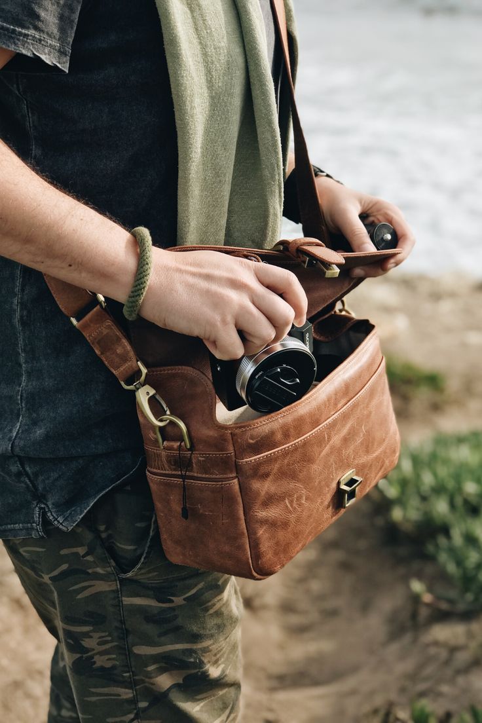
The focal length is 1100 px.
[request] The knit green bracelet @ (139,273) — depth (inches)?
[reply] The depth is 29.6 inches.
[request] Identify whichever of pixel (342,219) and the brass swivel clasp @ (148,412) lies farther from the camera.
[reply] Farther: pixel (342,219)
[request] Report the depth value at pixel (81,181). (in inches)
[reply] Estimated at 31.6 inches.
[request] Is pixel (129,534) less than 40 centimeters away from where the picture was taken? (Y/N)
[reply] N
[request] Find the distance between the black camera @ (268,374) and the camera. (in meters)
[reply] Estimated at 0.796 meters.
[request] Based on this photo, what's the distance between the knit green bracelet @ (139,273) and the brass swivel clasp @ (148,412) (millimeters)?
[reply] approx 106 millimeters
